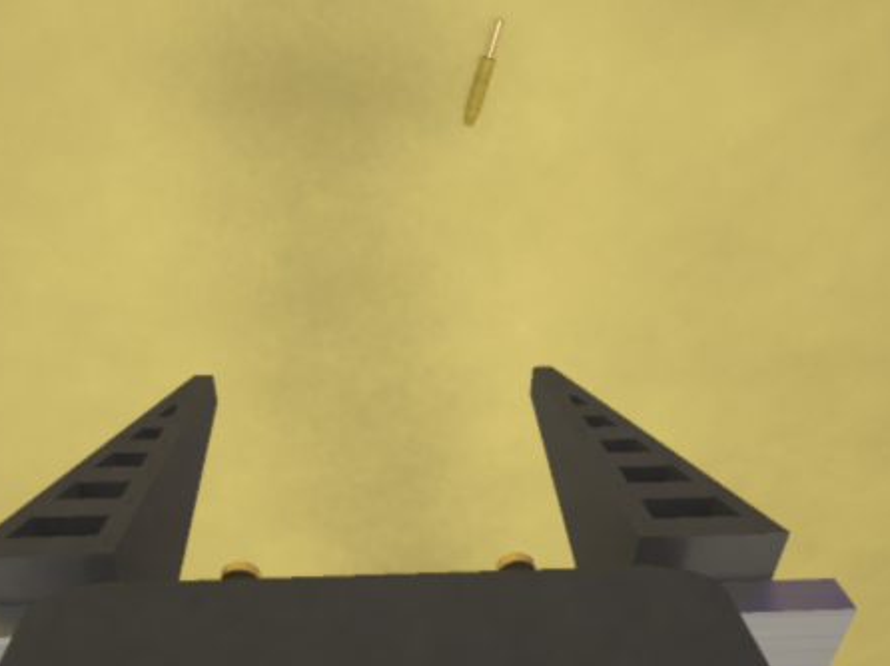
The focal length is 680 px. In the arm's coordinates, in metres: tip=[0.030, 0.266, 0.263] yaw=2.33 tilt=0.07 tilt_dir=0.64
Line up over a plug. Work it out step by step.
Plug: at (481, 78)
Where the gripper would land: (370, 99)
Gap right in the image ≈ 0.055 m
Gap up in the image ≈ 0.011 m
Image right, in the arm's axes = (cos(yaw), sin(yaw)) = (cos(2.33), sin(2.33)) = (-0.688, 0.725)
Image up, in the arm's axes = (-sin(yaw), cos(yaw)) = (-0.725, -0.688)
Move = gap right × image right + gap up × image up = 0.055 × (-0.688, 0.725) + 0.011 × (-0.725, -0.688) = (-0.046, 0.032) m
New position = tip + move = (0.030, 0.266) + (-0.046, 0.032) = (-0.016, 0.298) m
Distance to move = √((-0.046)² + 0.032²) = 0.056 m
Already lined up (within 0.02 m)? 0.056 ≥ 0.02, so no
